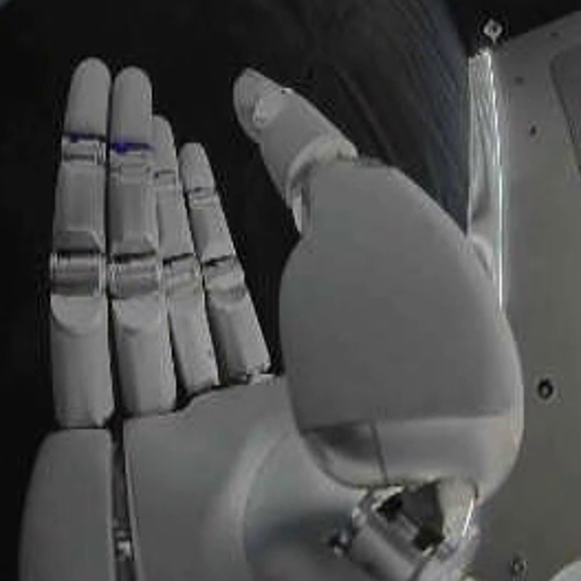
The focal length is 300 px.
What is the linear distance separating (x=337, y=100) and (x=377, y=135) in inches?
9.80

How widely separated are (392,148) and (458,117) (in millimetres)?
1275

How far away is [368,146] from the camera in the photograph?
1.00 meters

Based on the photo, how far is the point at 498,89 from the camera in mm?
1973

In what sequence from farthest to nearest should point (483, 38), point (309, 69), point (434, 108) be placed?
point (483, 38), point (434, 108), point (309, 69)

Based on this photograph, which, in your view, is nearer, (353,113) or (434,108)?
(353,113)

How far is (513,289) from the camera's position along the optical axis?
143.5 cm

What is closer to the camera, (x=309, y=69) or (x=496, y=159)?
(x=309, y=69)

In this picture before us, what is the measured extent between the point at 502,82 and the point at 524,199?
113.0 cm

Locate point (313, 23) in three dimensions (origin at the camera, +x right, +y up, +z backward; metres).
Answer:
(0.085, 0.681, -0.780)

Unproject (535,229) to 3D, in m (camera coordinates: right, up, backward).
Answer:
(1.464, 0.203, -1.410)

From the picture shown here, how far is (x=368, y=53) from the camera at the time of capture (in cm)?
100.9

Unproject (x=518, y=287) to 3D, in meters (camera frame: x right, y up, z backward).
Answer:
(1.286, -0.051, -1.416)

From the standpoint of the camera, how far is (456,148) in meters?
1.79

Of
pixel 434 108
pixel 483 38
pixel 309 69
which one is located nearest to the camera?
pixel 309 69

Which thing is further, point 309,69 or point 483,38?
point 483,38

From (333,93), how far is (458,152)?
4.813 feet

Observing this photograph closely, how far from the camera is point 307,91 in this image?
767mm

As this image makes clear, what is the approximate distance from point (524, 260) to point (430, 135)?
0.82 meters

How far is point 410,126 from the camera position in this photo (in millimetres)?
1255

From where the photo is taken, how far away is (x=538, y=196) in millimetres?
1440

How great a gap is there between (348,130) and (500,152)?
1675mm

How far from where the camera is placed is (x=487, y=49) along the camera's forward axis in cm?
220.2
